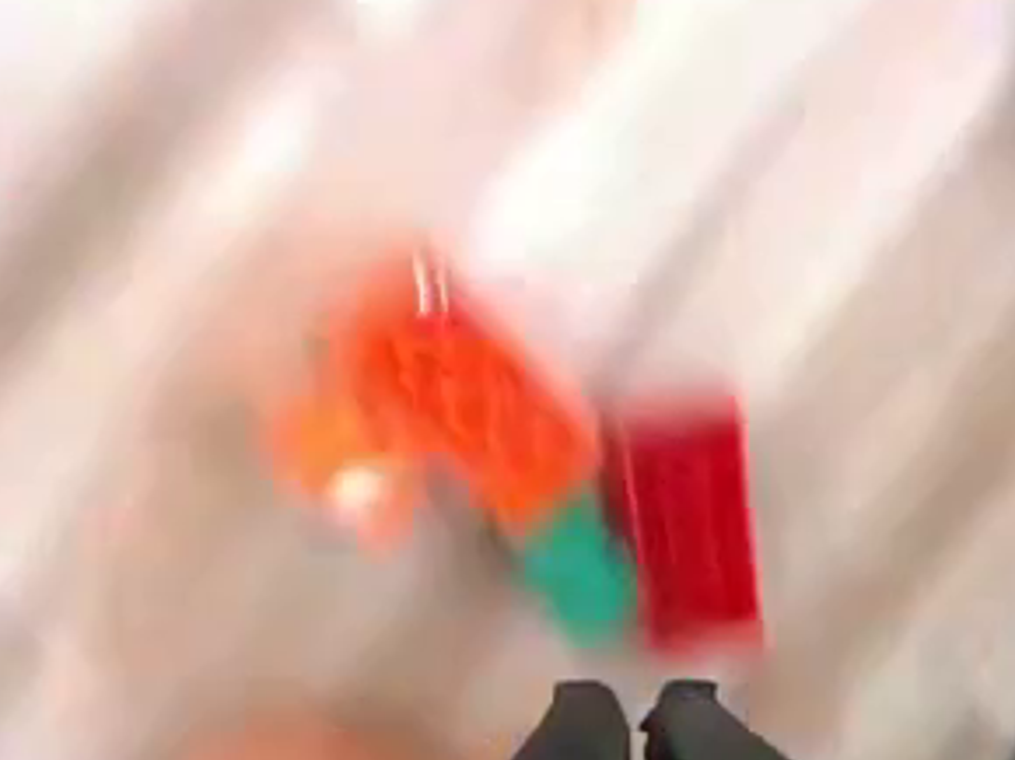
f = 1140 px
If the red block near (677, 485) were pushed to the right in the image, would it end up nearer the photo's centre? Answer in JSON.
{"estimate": "no"}

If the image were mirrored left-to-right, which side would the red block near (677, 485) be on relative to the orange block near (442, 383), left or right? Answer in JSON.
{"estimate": "left"}

